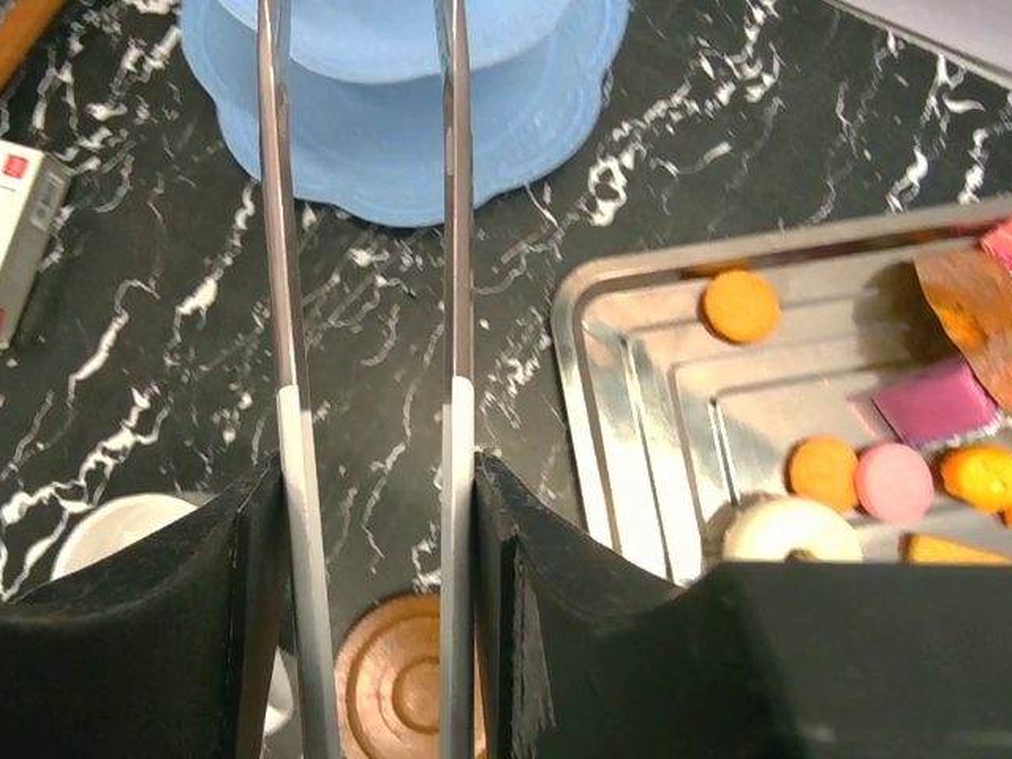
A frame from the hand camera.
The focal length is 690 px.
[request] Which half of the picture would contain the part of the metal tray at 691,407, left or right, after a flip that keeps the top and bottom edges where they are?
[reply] left
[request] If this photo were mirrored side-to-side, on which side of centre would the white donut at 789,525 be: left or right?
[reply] left
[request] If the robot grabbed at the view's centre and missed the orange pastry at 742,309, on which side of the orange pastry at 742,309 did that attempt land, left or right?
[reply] left
